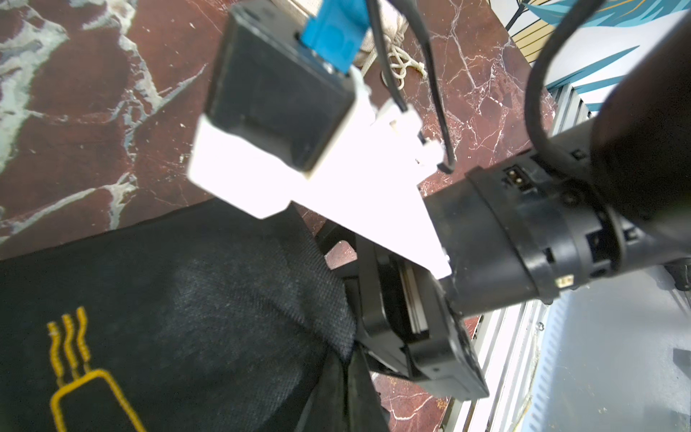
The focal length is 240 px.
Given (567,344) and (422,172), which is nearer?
(422,172)

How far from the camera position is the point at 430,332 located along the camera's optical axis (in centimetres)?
7.7

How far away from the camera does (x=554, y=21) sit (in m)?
0.43

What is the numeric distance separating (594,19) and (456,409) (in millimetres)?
599

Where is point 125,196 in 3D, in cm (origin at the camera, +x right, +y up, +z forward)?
(-15.3, 1.2, 16.8)

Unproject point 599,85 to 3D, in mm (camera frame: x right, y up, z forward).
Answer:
(482, 230, 458)

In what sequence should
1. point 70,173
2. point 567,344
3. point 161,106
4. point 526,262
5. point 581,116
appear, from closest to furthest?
1. point 526,262
2. point 70,173
3. point 161,106
4. point 567,344
5. point 581,116

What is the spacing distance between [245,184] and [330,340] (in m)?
0.06

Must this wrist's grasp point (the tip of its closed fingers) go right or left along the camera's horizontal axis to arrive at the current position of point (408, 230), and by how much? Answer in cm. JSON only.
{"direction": "right", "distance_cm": 2.1}

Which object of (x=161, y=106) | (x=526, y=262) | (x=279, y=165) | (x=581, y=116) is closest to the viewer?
(x=279, y=165)

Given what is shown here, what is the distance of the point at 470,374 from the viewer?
82 mm

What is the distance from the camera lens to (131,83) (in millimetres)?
180

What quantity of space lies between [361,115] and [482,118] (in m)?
0.36

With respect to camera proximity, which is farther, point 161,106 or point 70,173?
point 161,106

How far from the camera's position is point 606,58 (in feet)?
1.40

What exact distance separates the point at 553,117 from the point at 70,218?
63.7 cm

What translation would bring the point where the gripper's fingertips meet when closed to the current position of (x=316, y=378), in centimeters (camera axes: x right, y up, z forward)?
(-1.2, -1.3, 0.6)

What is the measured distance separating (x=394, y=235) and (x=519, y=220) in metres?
0.05

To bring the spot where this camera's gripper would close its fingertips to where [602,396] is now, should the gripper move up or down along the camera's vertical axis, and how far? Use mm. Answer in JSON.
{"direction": "down", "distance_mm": 192}

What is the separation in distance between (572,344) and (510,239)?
395 mm

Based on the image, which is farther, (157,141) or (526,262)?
(157,141)

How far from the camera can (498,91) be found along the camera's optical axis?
0.38m

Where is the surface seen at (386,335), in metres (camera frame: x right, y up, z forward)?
(0.015, -0.039, 0.085)

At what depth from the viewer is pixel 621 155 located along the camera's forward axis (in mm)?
62

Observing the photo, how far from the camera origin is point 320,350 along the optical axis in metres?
0.10

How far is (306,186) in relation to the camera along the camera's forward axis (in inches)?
2.64

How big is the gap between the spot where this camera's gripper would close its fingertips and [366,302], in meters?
0.02
